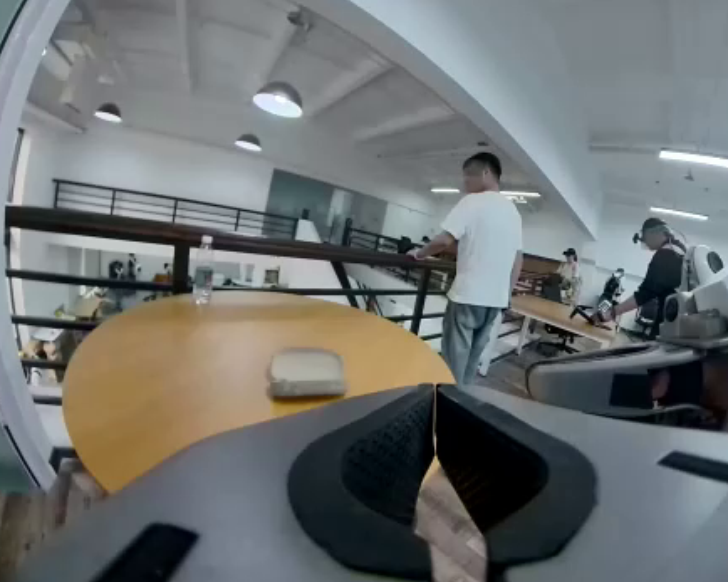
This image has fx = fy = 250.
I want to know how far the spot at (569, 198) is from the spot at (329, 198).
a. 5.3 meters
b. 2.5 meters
a.
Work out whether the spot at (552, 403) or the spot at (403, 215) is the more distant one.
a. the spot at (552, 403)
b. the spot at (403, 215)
b.
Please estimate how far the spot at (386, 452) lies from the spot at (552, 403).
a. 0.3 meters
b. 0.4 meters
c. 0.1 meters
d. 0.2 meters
c.
